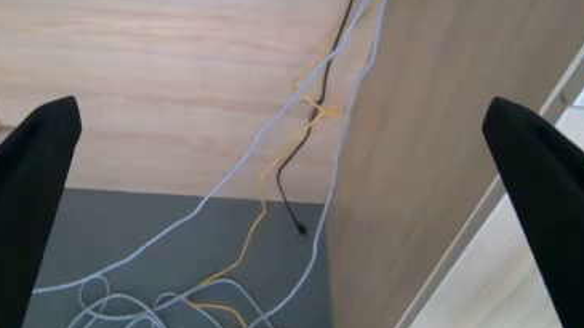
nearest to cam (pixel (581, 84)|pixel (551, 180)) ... pixel (551, 180)
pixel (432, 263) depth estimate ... 661 mm
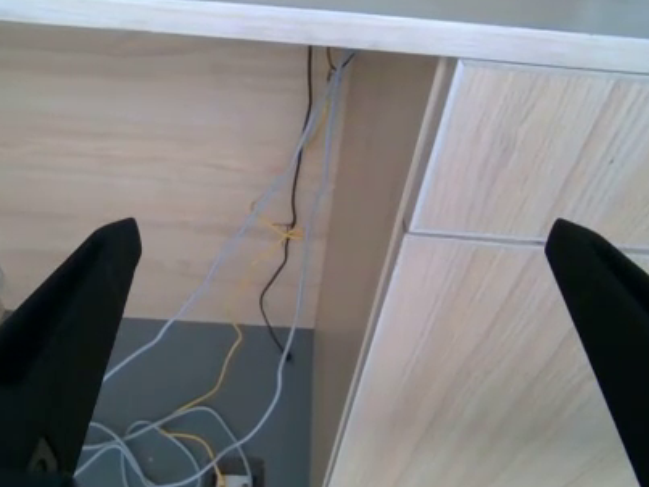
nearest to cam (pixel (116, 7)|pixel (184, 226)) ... pixel (116, 7)
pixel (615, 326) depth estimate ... 106 mm
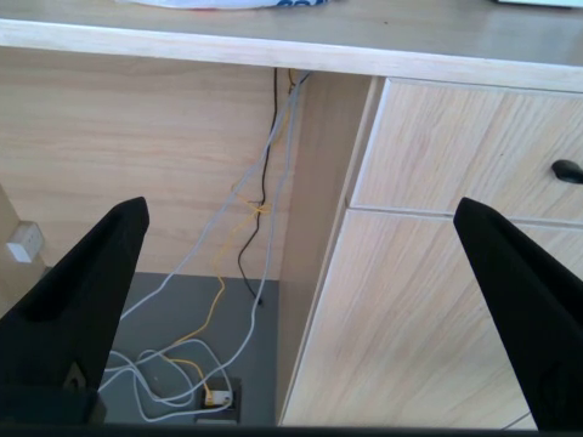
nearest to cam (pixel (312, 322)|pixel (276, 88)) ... pixel (312, 322)
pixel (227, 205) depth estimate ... 1052 mm
